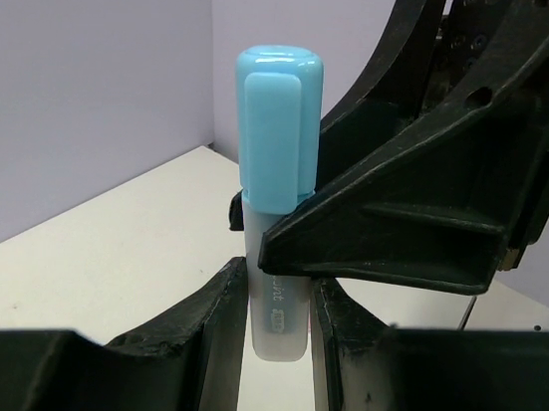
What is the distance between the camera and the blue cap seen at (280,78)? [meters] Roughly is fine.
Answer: 0.10 meters
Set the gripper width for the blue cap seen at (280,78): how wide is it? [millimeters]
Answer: 22 millimeters
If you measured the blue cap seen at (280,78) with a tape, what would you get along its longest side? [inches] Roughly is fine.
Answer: 2 inches
